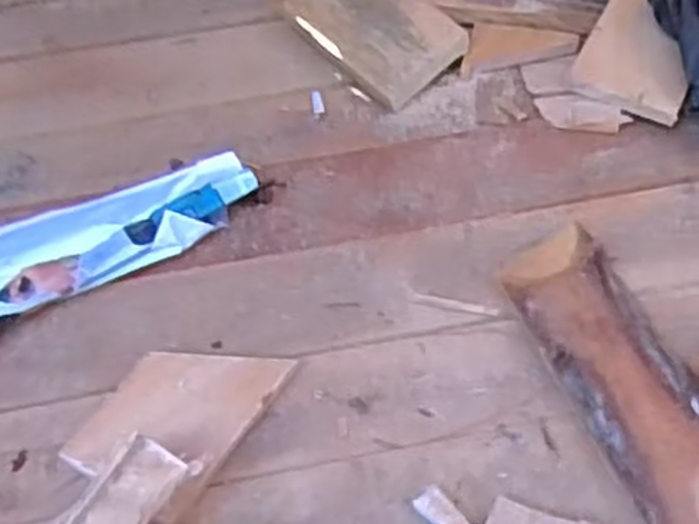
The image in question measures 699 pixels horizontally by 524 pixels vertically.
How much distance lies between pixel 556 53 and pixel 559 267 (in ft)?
0.835

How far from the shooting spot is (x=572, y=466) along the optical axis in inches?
22.92

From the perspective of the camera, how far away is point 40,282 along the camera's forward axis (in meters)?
0.660

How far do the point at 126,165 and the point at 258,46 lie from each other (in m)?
0.168

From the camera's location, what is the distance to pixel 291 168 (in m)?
0.768

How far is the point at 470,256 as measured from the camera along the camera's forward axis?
69.2 cm

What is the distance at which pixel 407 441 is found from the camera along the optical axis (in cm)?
61.1

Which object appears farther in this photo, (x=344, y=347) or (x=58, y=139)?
(x=58, y=139)

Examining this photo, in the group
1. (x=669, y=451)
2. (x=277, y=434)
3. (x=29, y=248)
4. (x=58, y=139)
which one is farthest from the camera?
(x=58, y=139)

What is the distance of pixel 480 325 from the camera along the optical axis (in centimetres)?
65.2

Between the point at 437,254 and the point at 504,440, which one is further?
the point at 437,254

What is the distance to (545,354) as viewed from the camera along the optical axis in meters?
0.617

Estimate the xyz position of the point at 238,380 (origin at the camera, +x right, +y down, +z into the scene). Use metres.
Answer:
(-0.076, 0.082, 0.633)

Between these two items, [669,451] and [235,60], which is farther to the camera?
[235,60]

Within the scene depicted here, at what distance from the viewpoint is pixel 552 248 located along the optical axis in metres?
0.681

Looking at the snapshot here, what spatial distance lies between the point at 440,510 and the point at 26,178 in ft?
1.475

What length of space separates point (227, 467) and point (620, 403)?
0.264 metres

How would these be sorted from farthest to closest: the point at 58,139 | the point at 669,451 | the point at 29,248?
1. the point at 58,139
2. the point at 29,248
3. the point at 669,451

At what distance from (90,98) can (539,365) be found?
46.9 cm

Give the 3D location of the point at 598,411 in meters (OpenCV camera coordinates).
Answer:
(0.164, 0.099, 0.587)

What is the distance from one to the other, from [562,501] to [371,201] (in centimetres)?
28.9

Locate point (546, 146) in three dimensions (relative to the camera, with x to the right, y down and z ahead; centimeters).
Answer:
(16.5, -9.6, 75.9)

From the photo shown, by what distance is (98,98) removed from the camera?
835 millimetres
